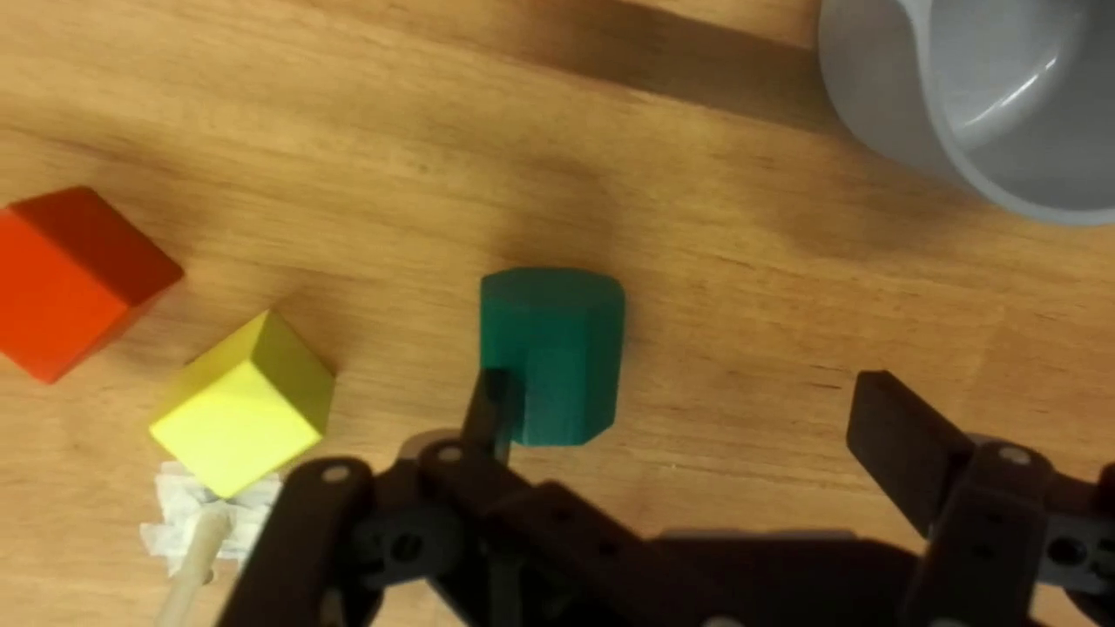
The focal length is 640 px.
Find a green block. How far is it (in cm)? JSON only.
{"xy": [562, 340], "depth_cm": 15.5}
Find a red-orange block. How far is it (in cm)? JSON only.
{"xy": [78, 279], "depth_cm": 14.7}
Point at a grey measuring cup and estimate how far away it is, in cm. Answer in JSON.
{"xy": [879, 97], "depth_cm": 13.9}
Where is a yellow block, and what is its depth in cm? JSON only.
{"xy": [240, 404], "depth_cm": 16.2}
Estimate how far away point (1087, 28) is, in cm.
16.6
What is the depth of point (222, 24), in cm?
15.7
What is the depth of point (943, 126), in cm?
12.2
